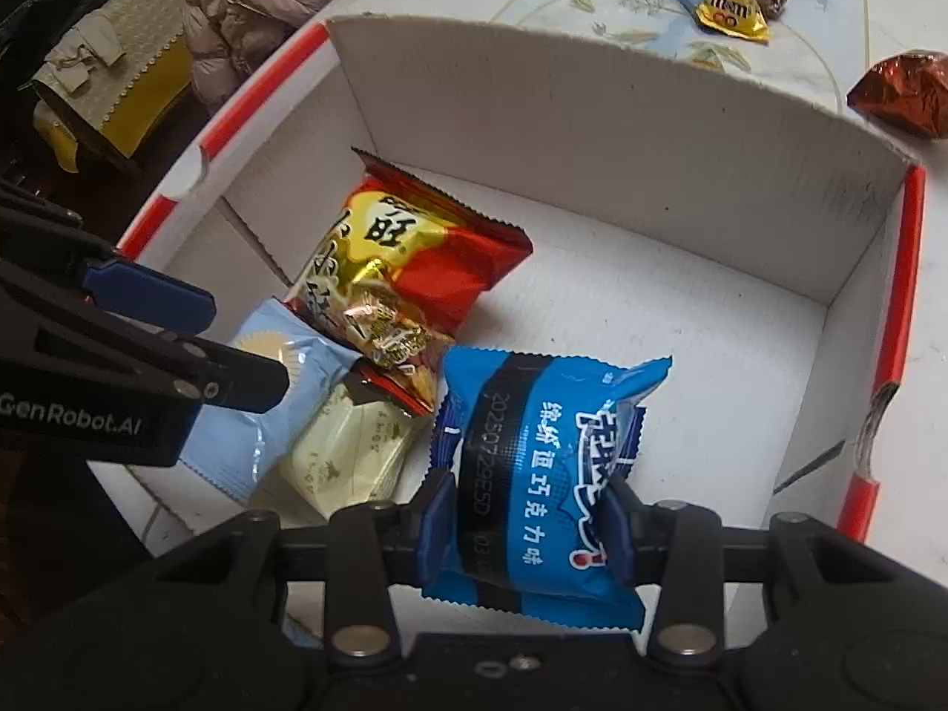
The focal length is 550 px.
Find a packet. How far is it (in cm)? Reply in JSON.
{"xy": [539, 431], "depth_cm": 12.8}
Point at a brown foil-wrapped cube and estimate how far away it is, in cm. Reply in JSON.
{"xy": [923, 93], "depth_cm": 25.1}
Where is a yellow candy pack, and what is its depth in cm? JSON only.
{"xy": [733, 12], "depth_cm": 33.6}
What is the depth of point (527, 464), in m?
0.126
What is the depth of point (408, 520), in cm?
10.1
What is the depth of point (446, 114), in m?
0.263
